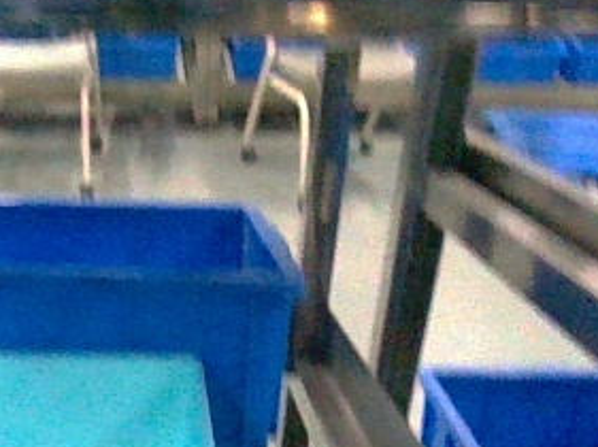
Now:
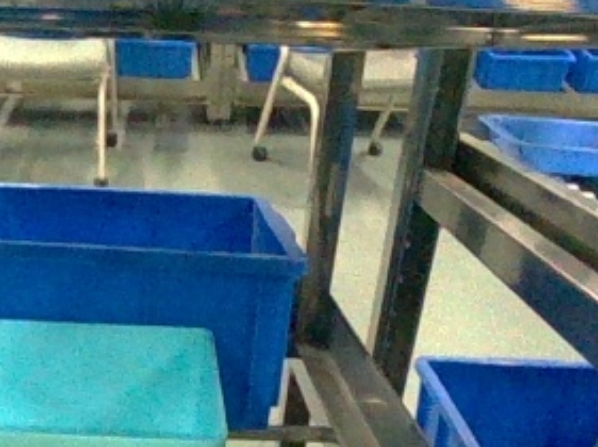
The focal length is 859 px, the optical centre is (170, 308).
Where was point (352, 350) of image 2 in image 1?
[353, 368]
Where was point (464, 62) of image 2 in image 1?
[469, 61]
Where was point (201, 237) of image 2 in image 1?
[188, 250]
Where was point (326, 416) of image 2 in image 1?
[328, 442]
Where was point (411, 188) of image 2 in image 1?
[416, 191]
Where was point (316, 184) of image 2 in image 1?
[310, 187]
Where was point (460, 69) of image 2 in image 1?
[464, 67]
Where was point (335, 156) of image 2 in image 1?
[330, 158]
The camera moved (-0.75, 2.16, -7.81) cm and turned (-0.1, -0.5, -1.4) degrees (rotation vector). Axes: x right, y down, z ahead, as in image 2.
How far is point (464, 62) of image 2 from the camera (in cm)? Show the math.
Match in image 1: (469, 61)
Lens distortion: small
Without the rotation = (469, 61) rotated by (0.1, 0.5, 1.4) degrees = (484, 66)
Disparity in x = 484 - 464 = 20 px
Pixels from centre = 484 - 170 = 314 px
Depth = (focal length · move right - pixels from centre · move ahead) / disparity = (859 · (-0.75) - 314 · (-7.81)) / 20 = (-644.25 - (-2452.34)) / 20 = 1808.09 / 20 = 90.4 cm
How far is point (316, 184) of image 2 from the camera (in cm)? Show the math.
Match in image 1: (310, 187)
Lens distortion: small
Without the rotation = (310, 187) rotated by (0.1, 0.5, 1.4) degrees = (321, 189)
Disparity in x = 321 - 316 = 5 px, too small to triangulate
Estimated depth ≈ 103.9 cm
